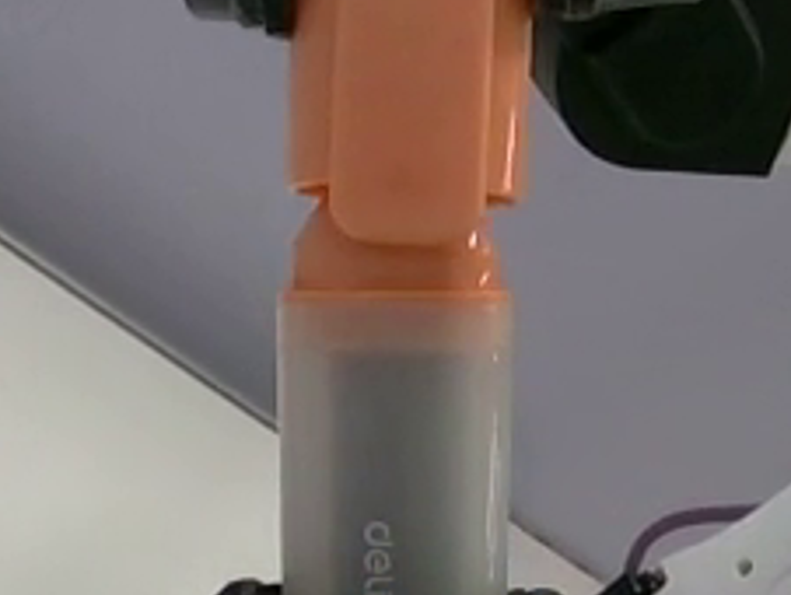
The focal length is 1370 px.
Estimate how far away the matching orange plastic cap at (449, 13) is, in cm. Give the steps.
Physical span ≈ 2.2 cm
Edge pixels: (300, 8), (531, 16)
Apparent span = √((531 − 300)² + (16 − 8)²) = 231 px
Depth = focal length × physical span / apparent span = 1370 × 2.2 / 231 = 13.0 cm
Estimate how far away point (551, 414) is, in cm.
80.6
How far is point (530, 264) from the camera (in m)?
0.768
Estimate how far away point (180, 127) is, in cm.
75.6
